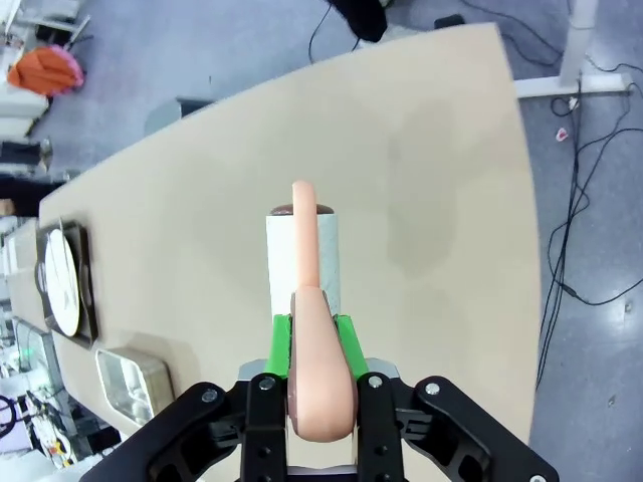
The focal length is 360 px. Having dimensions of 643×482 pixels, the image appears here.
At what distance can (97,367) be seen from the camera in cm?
56.7

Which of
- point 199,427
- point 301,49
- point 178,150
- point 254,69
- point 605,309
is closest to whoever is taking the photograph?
point 199,427

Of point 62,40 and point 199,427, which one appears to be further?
point 62,40

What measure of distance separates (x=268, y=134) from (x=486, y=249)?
26.3cm

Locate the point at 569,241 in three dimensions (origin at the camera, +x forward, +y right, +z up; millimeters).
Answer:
(926, 741, 16)

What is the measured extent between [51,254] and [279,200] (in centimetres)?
75.0

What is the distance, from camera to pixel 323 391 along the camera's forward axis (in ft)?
0.328

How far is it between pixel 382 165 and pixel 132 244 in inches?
17.56

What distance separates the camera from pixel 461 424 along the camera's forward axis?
8.6 centimetres

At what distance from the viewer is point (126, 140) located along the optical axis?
2.042 metres

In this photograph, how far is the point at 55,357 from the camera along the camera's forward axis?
1.509 meters

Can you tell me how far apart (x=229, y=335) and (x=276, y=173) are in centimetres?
21.5

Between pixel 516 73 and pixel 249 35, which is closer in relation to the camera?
pixel 516 73

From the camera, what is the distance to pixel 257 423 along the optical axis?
8.7 cm

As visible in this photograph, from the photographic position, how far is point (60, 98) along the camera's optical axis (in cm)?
280.6

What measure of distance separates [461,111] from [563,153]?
2.878 ft

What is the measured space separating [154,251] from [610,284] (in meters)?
1.194

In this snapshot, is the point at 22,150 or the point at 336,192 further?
the point at 22,150

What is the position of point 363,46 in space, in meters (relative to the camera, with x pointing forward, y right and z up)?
(1.213, 0.147, 0.747)

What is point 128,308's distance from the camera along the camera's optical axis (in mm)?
581

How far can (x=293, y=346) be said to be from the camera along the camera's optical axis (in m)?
0.121

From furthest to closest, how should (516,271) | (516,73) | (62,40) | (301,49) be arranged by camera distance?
(62,40), (301,49), (516,73), (516,271)

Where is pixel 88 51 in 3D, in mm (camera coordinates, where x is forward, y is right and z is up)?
(2453, -2118, 1761)
